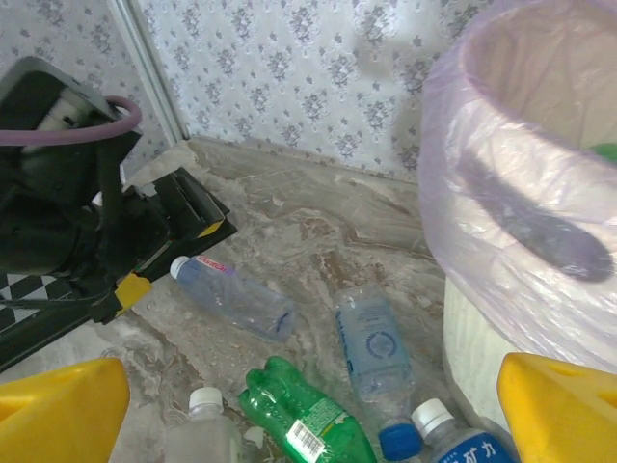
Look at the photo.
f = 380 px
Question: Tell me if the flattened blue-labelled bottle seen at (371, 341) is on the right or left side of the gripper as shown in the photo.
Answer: right

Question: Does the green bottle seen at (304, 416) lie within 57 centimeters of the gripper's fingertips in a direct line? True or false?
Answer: true

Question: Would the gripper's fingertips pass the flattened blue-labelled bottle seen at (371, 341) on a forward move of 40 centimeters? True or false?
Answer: true

